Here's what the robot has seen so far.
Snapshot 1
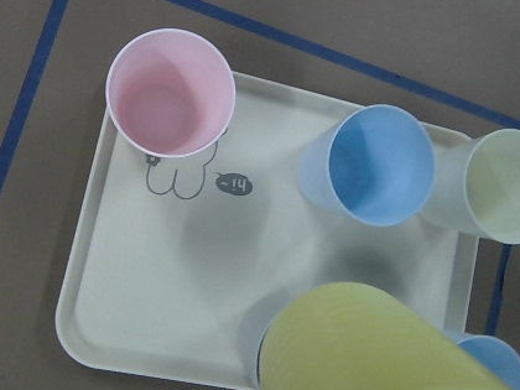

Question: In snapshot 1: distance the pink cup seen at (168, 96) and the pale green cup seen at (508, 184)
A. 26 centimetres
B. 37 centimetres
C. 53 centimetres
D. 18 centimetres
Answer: A. 26 centimetres

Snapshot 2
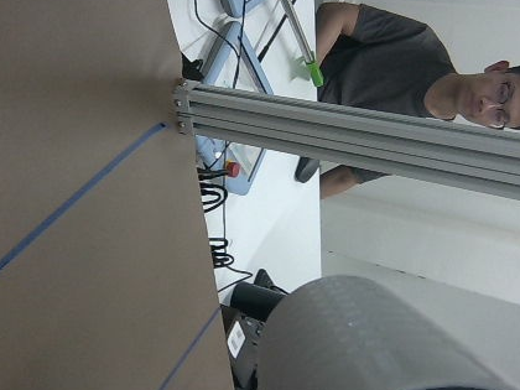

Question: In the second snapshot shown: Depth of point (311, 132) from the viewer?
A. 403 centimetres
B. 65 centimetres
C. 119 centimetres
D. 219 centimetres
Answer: B. 65 centimetres

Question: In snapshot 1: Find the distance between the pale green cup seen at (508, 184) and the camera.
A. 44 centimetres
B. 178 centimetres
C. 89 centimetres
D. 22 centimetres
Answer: A. 44 centimetres

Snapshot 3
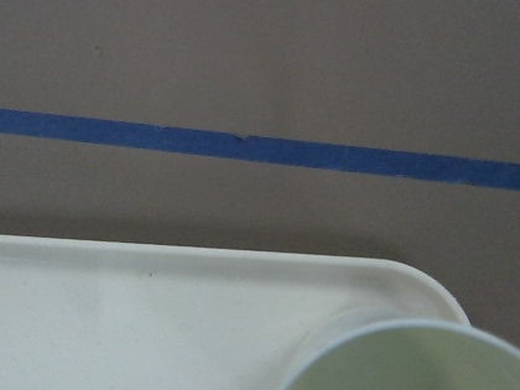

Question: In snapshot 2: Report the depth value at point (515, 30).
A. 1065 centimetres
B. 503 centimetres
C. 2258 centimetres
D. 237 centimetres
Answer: D. 237 centimetres

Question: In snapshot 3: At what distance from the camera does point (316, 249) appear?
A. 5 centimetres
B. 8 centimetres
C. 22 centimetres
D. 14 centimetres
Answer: C. 22 centimetres

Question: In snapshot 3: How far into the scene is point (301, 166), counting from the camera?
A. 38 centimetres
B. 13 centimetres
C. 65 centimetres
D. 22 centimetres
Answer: D. 22 centimetres

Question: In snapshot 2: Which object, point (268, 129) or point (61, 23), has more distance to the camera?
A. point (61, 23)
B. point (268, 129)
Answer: B. point (268, 129)

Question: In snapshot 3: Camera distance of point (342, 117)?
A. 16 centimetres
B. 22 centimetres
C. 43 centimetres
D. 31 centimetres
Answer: B. 22 centimetres

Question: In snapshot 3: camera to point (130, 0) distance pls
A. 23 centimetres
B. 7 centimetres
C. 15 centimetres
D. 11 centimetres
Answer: A. 23 centimetres

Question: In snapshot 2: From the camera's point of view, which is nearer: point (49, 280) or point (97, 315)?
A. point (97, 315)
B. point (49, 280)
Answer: B. point (49, 280)

